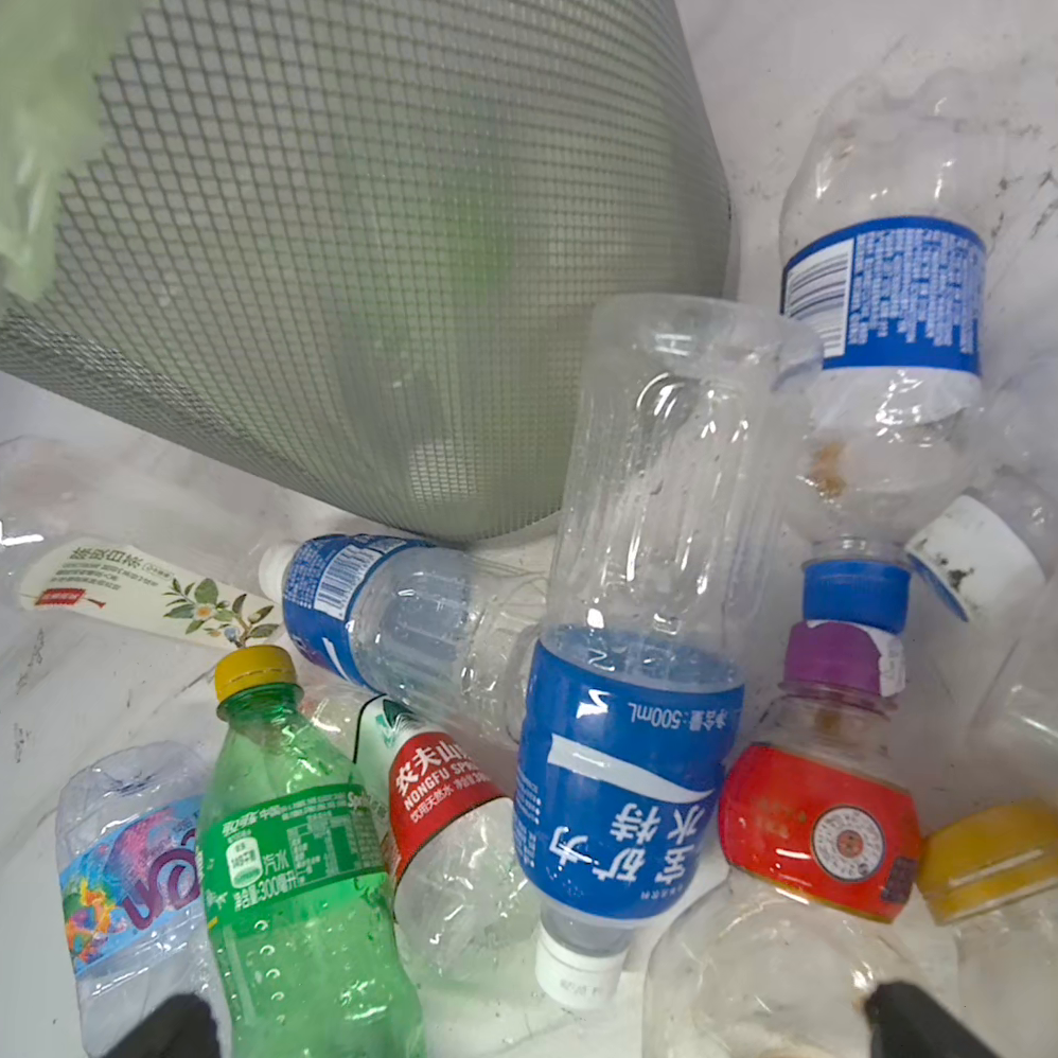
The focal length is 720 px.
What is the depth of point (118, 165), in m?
0.125
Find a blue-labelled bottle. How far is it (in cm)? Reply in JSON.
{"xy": [698, 373], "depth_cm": 18.7}
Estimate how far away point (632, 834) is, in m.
0.207
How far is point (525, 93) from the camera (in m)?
0.167
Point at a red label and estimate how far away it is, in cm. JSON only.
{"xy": [817, 828], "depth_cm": 18.8}
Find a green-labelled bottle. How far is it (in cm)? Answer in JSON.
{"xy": [323, 1004], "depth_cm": 21.7}
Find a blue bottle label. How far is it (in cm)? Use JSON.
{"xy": [881, 284], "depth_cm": 20.7}
